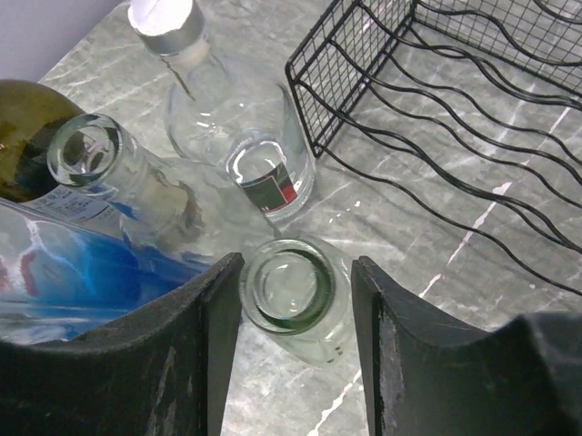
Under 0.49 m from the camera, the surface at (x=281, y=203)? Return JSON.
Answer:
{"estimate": true}
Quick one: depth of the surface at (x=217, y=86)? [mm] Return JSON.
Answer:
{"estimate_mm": 235}
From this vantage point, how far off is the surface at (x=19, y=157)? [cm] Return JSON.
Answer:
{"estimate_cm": 22.4}
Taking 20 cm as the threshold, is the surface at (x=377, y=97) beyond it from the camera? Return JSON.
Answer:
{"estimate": true}
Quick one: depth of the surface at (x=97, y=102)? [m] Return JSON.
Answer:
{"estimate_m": 0.474}
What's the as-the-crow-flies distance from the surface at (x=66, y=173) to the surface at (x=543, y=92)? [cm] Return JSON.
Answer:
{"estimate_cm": 42.7}
